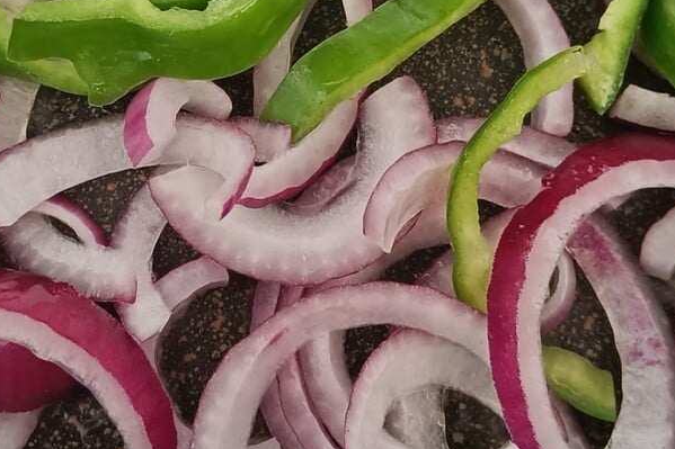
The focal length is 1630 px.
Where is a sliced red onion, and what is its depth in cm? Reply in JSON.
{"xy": [536, 275], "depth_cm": 26.8}
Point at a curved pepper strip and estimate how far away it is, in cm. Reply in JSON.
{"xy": [477, 249], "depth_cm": 27.1}
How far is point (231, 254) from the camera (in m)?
0.28
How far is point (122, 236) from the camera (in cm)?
28.4
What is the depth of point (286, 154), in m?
0.28
